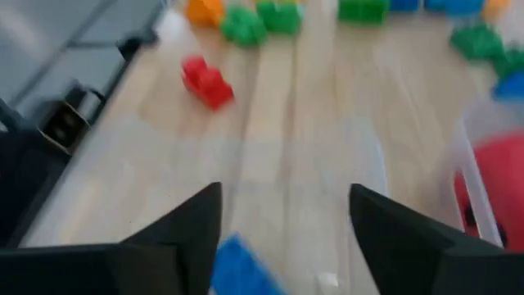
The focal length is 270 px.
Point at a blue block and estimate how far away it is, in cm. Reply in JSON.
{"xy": [508, 91], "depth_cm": 24.8}
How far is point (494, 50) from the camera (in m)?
0.28
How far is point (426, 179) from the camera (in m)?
0.22
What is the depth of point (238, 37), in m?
0.35
